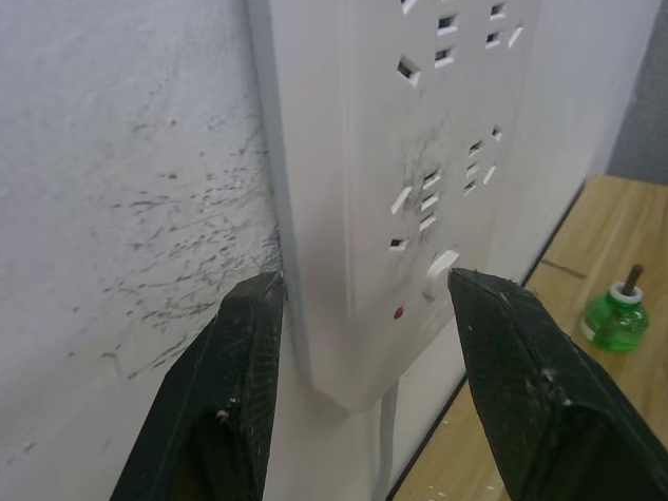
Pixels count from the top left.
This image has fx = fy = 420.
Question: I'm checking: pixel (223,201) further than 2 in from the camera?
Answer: Yes.

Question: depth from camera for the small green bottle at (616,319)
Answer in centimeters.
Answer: 33.9 cm.

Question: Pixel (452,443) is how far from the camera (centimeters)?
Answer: 30.2 cm.

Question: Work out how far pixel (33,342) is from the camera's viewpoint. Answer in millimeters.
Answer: 76 mm.

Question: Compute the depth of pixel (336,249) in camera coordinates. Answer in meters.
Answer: 0.103 m.

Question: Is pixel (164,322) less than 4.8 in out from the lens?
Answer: Yes.

